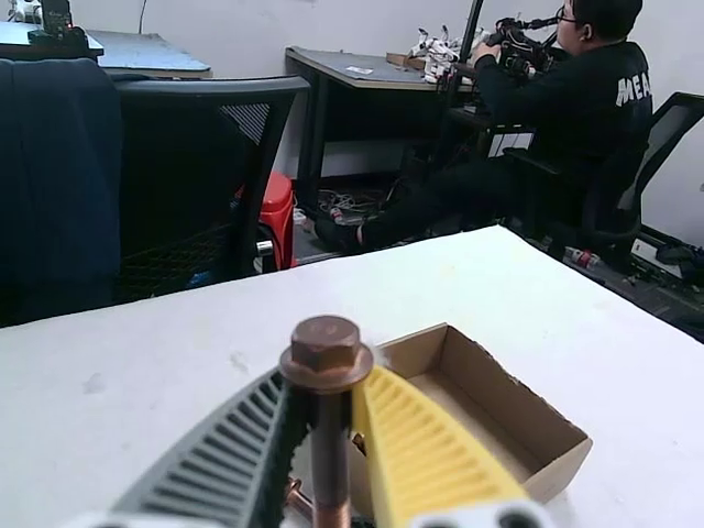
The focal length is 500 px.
i need the depth for the spot at pixel (267, 142)
No need to be exact.
Approx. 27 in
Quick one: how much further out is the spot at pixel (240, 62) than the spot at pixel (209, 479)? No need to be exact.
Approx. 73 in
camera distance: the spot at pixel (651, 282) less than the spot at pixel (207, 509)? Answer yes or no.
No
the spot at pixel (669, 460) further than 40 in from cam
Answer yes or no.
No
Could you work out the distance between the spot at pixel (669, 460) and the spot at pixel (209, 479)? No need to be exact.
Approx. 18 in
Under 100 in from the camera, the spot at pixel (392, 63)? Answer yes or no.
Yes
Between the spot at pixel (240, 62) and the spot at pixel (267, 142), how far is it? No need to be exact.
Approx. 56 in
